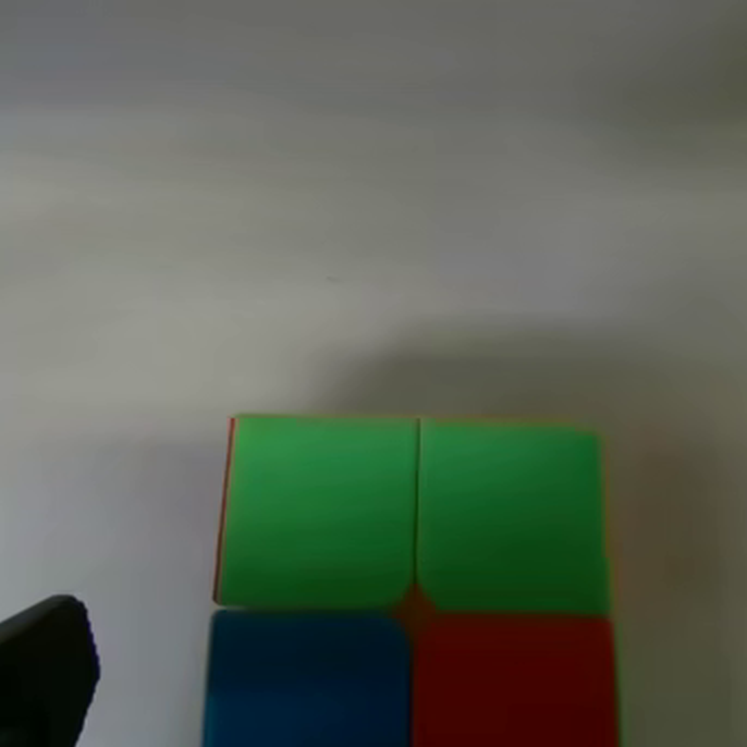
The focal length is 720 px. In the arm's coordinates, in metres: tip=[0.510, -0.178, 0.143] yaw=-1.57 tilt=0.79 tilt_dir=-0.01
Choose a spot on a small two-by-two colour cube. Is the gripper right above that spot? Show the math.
Small two-by-two colour cube: pixel (414, 652)
Spot straight below the gripper: (434, 617)
Gap right in the picture ≈ -0.002 m
Gap up in the picture ≈ -0.004 m
Picture right, in the arm's axes = (cos(yaw), sin(yaw)) = (cos(-1.57), sin(-1.57)) = (0.001, -1.000)
Picture up, in the arm's axes = (-sin(yaw), cos(yaw)) = (1.000, 0.001)
Move = gap right * picture right + gap up * picture up = -0.002 * (0.001, -1.000) + (-0.004) * (1.000, 0.001) = (-0.004, 0.002) m
Target = tip + move = (0.510, -0.178) + (-0.004, 0.002) = (0.506, -0.176) m
Length of the move = sqrt((-0.004)^2 + 0.002^2) = 0.004 m
Lined up (within 0.02 m)? 0.004 < 0.02, so yes
